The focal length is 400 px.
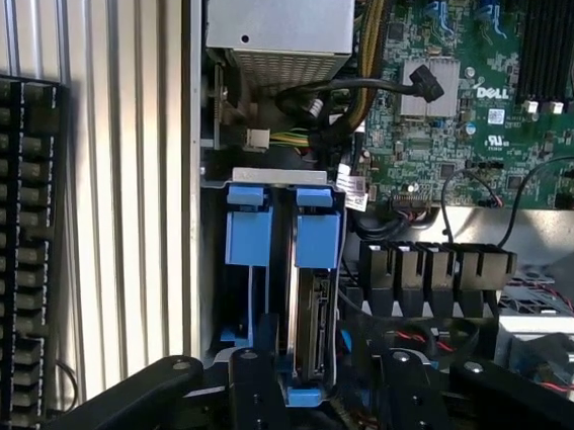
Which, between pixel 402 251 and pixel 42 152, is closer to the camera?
pixel 402 251

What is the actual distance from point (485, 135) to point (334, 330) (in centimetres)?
21.8

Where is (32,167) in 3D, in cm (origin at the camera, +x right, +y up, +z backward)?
(-19.5, 3.6, -30.1)

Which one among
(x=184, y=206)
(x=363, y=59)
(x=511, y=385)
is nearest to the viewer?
(x=511, y=385)

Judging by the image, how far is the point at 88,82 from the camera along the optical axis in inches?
12.86

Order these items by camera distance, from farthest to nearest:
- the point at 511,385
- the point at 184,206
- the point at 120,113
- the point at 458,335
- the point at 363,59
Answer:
the point at 120,113 > the point at 458,335 > the point at 363,59 > the point at 184,206 > the point at 511,385

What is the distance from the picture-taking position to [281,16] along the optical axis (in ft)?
0.546

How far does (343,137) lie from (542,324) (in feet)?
0.603

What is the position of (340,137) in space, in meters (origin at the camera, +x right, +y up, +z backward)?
(0.034, 0.050, -0.254)

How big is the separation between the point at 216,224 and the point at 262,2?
0.343 feet

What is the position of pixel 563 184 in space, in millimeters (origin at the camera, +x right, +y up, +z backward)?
(234, 26, -335)

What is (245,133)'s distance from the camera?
0.209m

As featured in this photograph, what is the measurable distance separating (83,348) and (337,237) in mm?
298

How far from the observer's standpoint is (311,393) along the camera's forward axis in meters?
0.204

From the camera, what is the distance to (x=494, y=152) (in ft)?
1.078

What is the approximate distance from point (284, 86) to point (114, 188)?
0.586 feet

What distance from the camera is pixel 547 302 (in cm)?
29.3

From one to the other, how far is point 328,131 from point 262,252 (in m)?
0.101

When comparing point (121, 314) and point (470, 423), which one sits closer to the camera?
point (470, 423)

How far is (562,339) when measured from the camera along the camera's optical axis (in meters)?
0.218

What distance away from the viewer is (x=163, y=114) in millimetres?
333

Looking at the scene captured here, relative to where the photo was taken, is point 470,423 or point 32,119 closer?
point 470,423

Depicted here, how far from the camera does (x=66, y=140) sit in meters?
0.324
